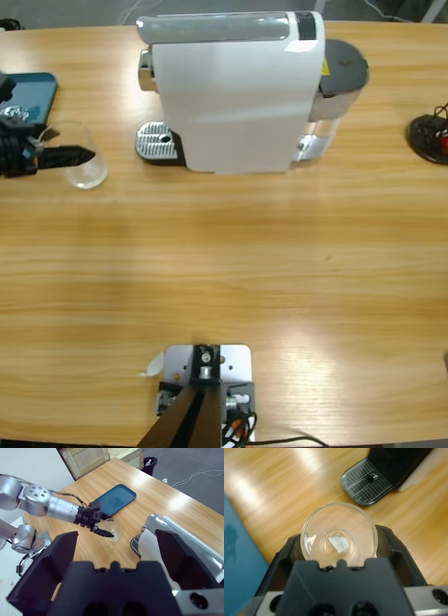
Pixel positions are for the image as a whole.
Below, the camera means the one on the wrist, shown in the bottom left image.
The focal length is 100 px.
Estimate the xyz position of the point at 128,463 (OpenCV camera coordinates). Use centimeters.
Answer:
(16.1, -84.5, 119.0)

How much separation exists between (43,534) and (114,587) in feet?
2.163

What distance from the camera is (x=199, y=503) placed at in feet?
1.602

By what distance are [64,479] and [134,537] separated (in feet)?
2.280

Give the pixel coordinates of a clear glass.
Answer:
(114, 529)

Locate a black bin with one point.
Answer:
(149, 463)

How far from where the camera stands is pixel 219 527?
1.378ft

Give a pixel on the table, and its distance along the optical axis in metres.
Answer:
[168,500], 0.528 metres

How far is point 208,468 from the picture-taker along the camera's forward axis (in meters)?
1.581

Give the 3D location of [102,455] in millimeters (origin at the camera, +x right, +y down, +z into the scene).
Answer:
(-119, -775, 976)

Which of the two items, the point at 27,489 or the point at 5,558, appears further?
the point at 5,558

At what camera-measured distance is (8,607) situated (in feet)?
1.406

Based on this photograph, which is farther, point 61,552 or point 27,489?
point 27,489

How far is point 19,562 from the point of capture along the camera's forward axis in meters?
0.523

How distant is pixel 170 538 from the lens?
3.64 inches

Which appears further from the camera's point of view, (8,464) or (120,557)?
(8,464)

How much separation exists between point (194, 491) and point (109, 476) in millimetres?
1367

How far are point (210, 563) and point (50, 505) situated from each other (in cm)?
42.3

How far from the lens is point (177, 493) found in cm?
53.8

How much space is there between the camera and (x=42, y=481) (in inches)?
27.33
